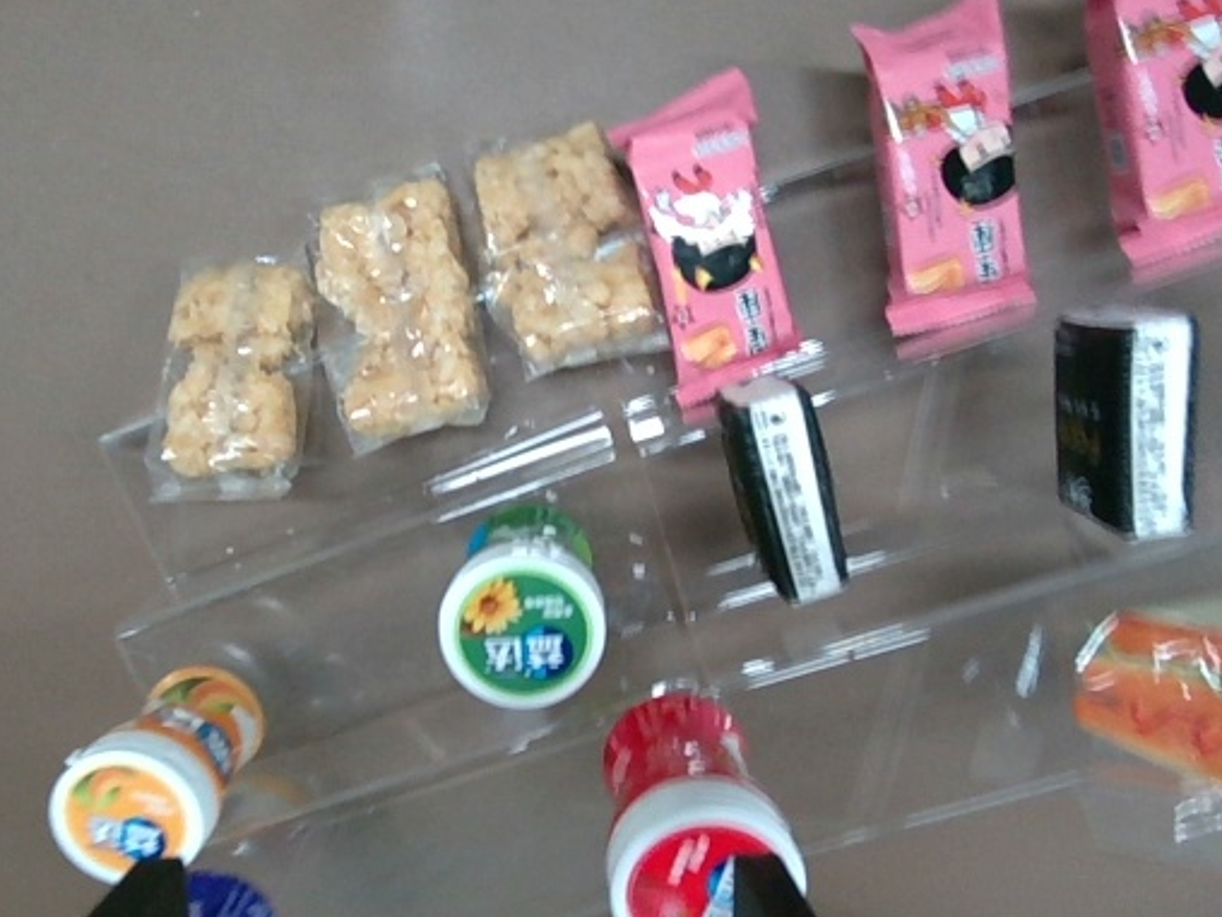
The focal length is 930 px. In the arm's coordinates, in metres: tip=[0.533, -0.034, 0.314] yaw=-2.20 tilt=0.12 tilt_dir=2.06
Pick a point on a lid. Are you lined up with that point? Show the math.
Lid: pixel (520, 617)
Going straight down, the gripper lands at: (524, 598)
Offset right in the image ≈ -0.002 m
Offset up in the image ≈ -0.006 m
Image right, in the arm's axes = (cos(yaw), sin(yaw)) = (cos(-2.20), sin(-2.20)) = (-0.589, -0.808)
Image up, in the arm's axes = (-sin(yaw), cos(yaw)) = (0.808, -0.589)
Move = offset right × image right + offset up × image up = -0.002 × (-0.589, -0.808) + (-0.006) × (0.808, -0.589) = (-0.004, 0.005) m
Goal = tip + move = (0.533, -0.034) + (-0.004, 0.005) = (0.529, -0.029) m
Distance to move = √((-0.004)² + 0.005²) = 0.006 m
Lined up (within 0.02 m)? 0.006 < 0.02, so yes
